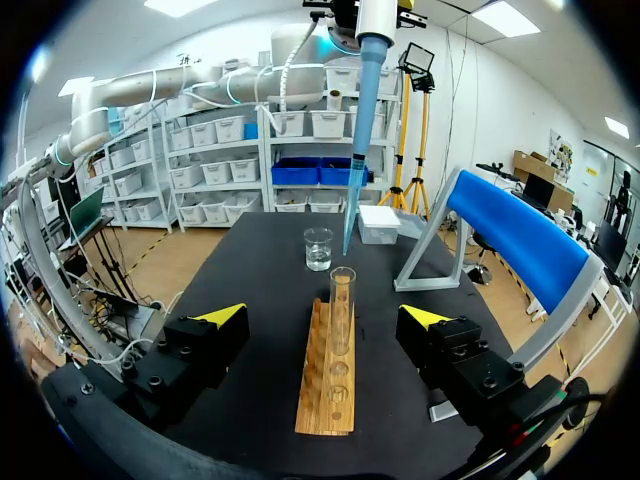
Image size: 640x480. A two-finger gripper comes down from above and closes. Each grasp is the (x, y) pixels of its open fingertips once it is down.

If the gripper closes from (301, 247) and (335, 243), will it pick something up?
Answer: Yes

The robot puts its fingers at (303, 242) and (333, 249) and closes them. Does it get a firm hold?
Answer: Yes

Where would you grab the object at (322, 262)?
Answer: [[300, 246], [337, 245]]

